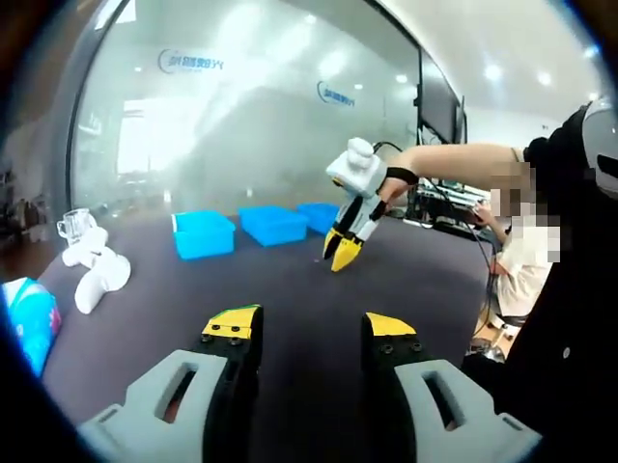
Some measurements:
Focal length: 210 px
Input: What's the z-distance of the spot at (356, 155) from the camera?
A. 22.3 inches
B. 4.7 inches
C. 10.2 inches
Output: C
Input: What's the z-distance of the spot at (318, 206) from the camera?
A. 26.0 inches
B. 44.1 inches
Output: A
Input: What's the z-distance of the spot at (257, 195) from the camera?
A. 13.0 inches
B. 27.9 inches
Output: B
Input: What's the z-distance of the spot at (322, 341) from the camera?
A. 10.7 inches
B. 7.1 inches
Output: B
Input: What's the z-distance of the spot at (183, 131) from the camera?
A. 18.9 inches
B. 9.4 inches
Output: A
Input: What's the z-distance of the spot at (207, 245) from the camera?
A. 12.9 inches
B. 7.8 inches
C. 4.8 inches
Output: A
